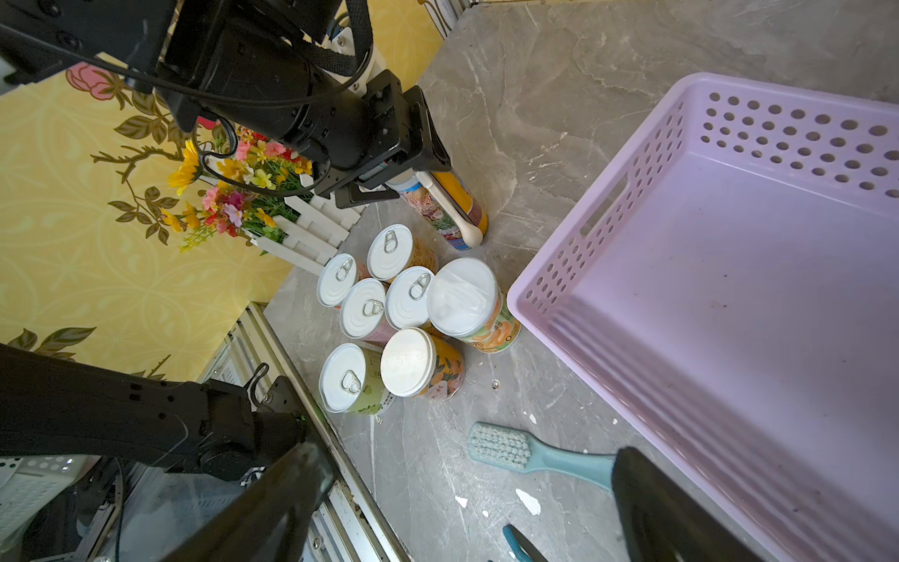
the 3d offset from hand to the can at column 454, row 205 in hand frame

0.5 cm left, 0.0 cm up and 29.7 cm forward to reach the can at column 454, row 205.

